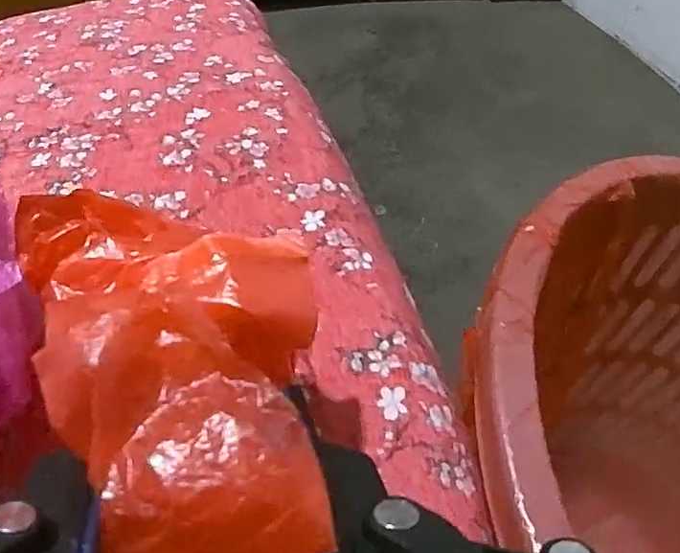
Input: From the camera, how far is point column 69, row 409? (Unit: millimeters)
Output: Somewhere near 89mm.
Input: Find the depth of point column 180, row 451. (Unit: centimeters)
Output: Roughly 8.0cm from the viewpoint.
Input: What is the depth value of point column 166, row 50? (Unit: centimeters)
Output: 30.3cm or so.
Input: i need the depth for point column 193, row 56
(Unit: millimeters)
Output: Close to 299mm.
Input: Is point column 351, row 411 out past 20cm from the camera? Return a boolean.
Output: False
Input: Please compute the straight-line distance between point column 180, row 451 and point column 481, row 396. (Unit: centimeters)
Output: roughly 11.0cm
